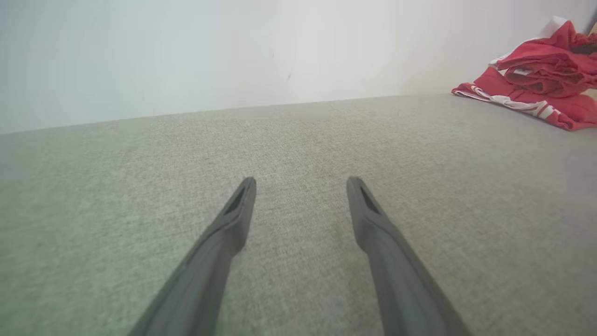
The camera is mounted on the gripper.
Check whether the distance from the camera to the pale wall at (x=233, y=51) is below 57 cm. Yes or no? Yes.
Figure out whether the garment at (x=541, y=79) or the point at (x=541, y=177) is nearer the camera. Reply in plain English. Closer: the point at (x=541, y=177)
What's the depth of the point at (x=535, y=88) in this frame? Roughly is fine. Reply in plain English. Somewhere near 31 cm.
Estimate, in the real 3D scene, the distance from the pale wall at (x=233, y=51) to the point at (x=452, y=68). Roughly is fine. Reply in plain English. About 61 cm, straight-line.
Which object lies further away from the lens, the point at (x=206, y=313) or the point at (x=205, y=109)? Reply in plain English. Probably the point at (x=205, y=109).
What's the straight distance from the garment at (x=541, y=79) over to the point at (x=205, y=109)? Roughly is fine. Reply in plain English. My estimate is 55 cm.
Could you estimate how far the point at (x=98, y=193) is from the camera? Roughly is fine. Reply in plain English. Roughly 12 cm from the viewpoint.
